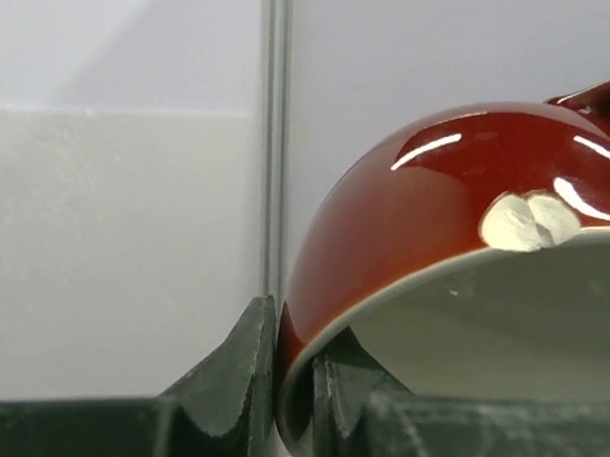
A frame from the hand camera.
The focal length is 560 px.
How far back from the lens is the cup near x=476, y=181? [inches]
4.0 inches
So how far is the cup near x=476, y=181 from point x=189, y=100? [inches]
25.8 inches
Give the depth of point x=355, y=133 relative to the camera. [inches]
30.3 inches
